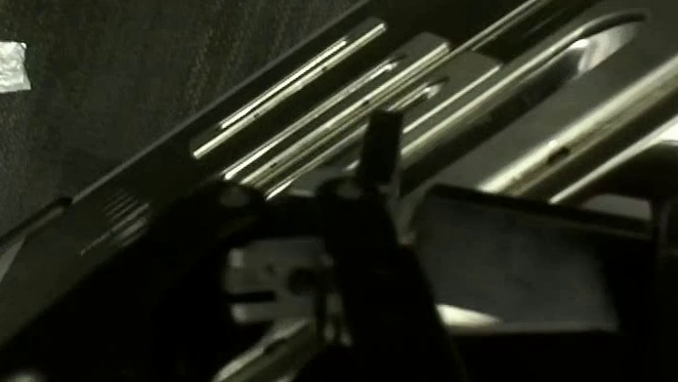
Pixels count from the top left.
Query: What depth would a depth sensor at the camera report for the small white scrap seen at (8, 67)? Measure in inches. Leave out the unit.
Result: 38.3
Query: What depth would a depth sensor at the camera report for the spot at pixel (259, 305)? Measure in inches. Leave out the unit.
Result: 4.8
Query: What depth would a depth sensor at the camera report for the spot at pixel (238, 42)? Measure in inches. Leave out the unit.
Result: 40.1
